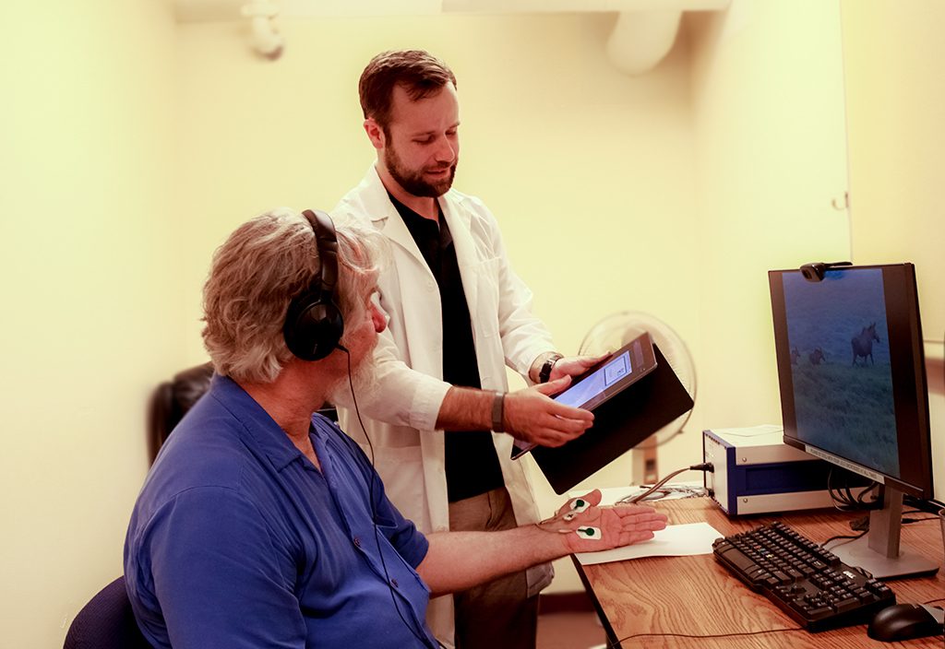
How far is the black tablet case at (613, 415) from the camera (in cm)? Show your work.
Endpoints: (534, 459), (672, 369)
Physical span: about 30.8 cm
Apparent span = sqrt((672 - 534)^2 + (459 - 369)^2) = 165 px
Focal length: about 830 px
Depth = focal length * physical span / apparent span = 830 * 30.8 / 165 = 154.9 cm
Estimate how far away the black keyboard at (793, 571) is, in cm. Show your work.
Endpoints: (722, 537), (868, 623)
Physical span: about 25.1 cm
Apparent span = sqrt((868 - 722)^2 + (623 - 537)^2) = 169 px
Depth = focal length * physical span / apparent span = 830 * 25.1 / 169 = 123.3 cm
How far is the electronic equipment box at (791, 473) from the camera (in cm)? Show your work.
Endpoints: (711, 492), (869, 481)
Physical span: about 31.7 cm
Apparent span = sqrt((869 - 711)^2 + (492 - 481)^2) = 158 px
Depth = focal length * physical span / apparent span = 830 * 31.7 / 158 = 166.5 cm
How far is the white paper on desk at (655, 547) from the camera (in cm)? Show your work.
Endpoints: (576, 555), (715, 542)
Physical span: about 25.4 cm
Apparent span = sqrt((715 - 576)^2 + (555 - 542)^2) = 140 px
Depth = focal length * physical span / apparent span = 830 * 25.4 / 140 = 150.6 cm
